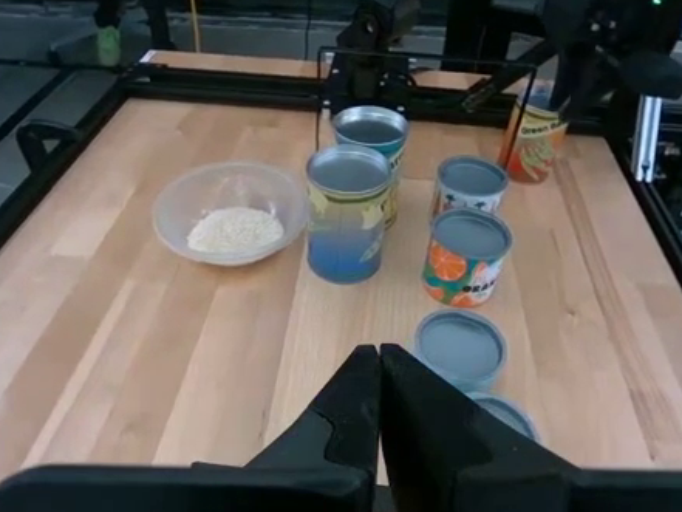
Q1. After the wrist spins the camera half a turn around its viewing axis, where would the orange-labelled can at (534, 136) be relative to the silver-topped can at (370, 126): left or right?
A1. left

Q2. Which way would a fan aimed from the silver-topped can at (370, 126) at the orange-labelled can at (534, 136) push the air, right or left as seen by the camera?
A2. right

